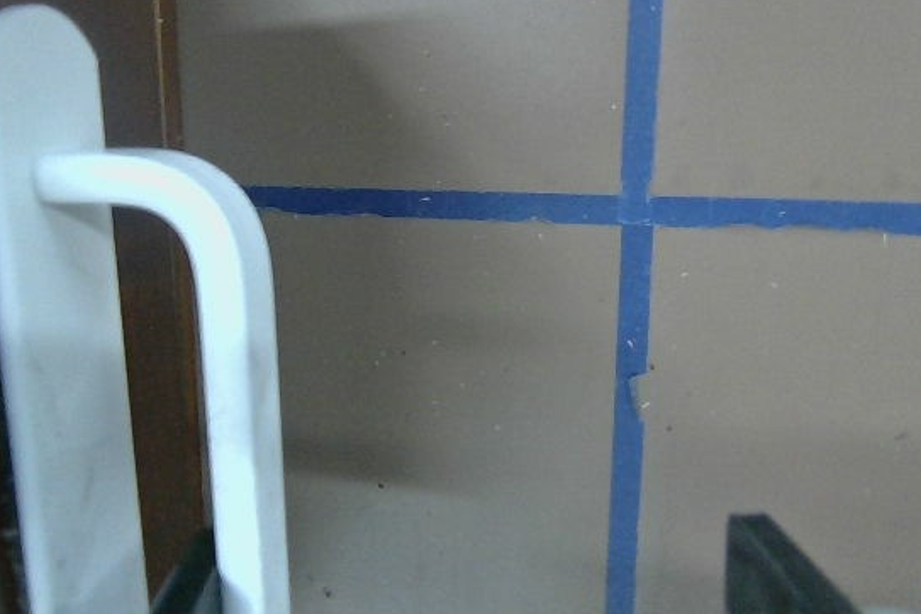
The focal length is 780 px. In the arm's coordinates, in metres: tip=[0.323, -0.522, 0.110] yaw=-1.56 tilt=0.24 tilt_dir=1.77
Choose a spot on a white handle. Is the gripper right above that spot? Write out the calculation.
White handle: pixel (48, 175)
Spot straight below the gripper: (536, 375)
Offset right in the picture ~ -0.074 m
Offset up in the picture ~ 0.076 m
Picture right, in the arm's axes = (cos(yaw), sin(yaw)) = (cos(-1.56), sin(-1.56)) = (0.011, -1.000)
Picture up, in the arm's axes = (-sin(yaw), cos(yaw)) = (1.000, 0.011)
Move = offset right * picture right + offset up * picture up = -0.074 * (0.011, -1.000) + 0.076 * (1.000, 0.011) = (0.075, 0.075) m
New position = tip + move = (0.323, -0.522) + (0.075, 0.075) = (0.398, -0.447) m
Length of the move = sqrt(0.075**2 + 0.075**2) = 0.106 m
Lined up (within 0.02 m)? 0.106 >= 0.02, so no
